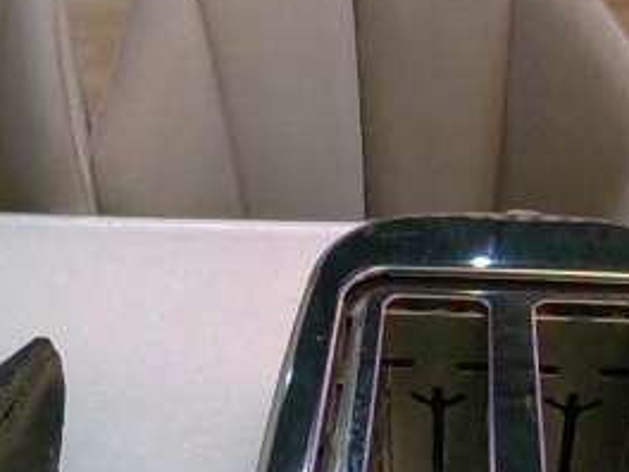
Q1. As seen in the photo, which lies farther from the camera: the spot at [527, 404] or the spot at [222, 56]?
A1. the spot at [222, 56]

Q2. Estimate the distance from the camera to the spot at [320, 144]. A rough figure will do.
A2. 0.90 m

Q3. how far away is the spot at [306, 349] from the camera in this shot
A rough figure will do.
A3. 0.33 m

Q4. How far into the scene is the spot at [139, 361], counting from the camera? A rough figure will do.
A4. 0.61 m

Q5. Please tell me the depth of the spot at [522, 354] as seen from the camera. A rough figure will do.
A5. 0.32 m

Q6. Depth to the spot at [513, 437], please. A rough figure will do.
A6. 0.29 m

